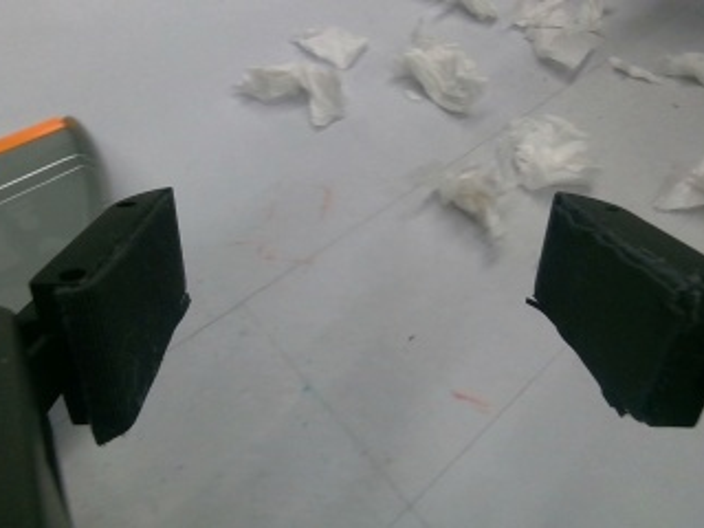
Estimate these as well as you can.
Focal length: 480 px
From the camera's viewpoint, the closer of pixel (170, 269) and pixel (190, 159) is pixel (170, 269).
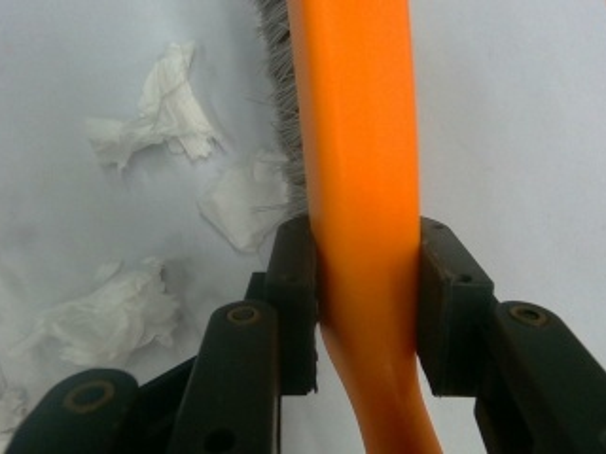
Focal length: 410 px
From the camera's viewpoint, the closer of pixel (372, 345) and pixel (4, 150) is pixel (372, 345).
